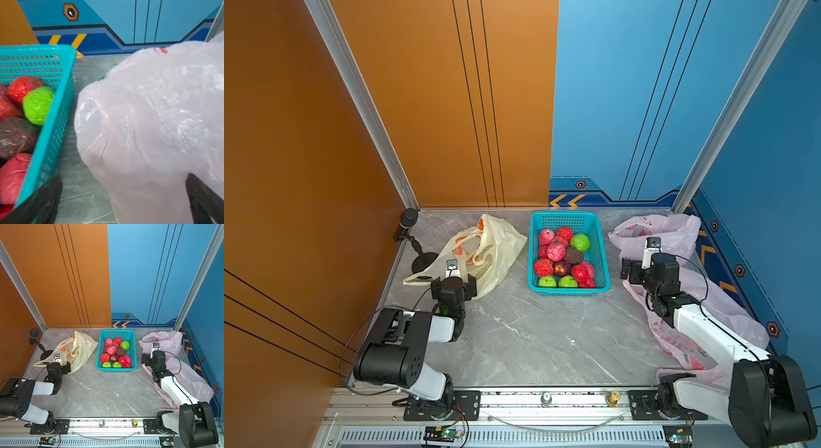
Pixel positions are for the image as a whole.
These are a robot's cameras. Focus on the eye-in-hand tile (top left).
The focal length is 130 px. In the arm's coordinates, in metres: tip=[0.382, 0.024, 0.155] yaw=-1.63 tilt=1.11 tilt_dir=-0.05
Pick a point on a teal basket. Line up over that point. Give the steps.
Teal basket: pixel (6, 50)
Spot straight below the gripper: (126, 197)
Gap right in the image ≈ -0.263 m
Gap up in the image ≈ 0.244 m
Image right, in the arm's axes = (cos(yaw), sin(yaw)) = (cos(-1.63), sin(-1.63)) = (-0.059, -0.998)
Image up, in the arm's axes = (-sin(yaw), cos(yaw)) = (0.998, -0.059)
Move = gap right · image right + gap up · image up = -0.263 · (-0.059, -0.998) + 0.244 · (0.998, -0.059) = (0.259, 0.248) m
New position = tip + move = (0.382, 0.024) + (0.259, 0.248) = (0.641, 0.272) m
Distance to move = √(0.259² + 0.248²) = 0.359 m
Lined up to begin with (within 0.02 m)? 0.359 ≥ 0.02, so no
